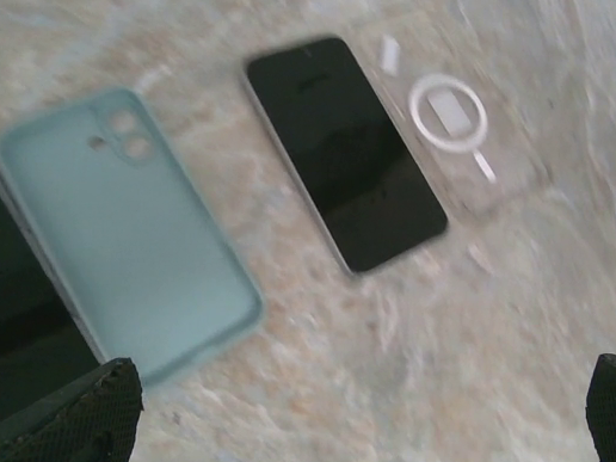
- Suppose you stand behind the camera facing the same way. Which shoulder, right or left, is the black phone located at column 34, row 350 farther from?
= right
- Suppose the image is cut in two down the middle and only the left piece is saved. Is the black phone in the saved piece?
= yes
